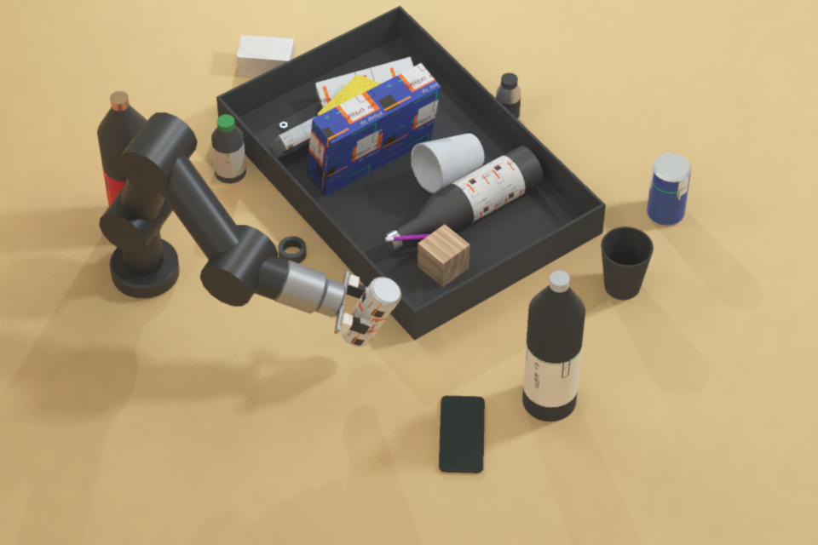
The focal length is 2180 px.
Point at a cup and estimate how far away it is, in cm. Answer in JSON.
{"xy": [446, 160], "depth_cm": 371.6}
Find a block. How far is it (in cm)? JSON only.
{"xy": [443, 255], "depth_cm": 363.8}
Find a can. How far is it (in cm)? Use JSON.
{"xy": [373, 309], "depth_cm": 343.3}
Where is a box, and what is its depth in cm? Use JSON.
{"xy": [372, 129], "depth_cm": 371.8}
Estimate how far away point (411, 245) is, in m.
3.732
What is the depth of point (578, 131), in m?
3.907
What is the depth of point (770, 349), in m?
3.594
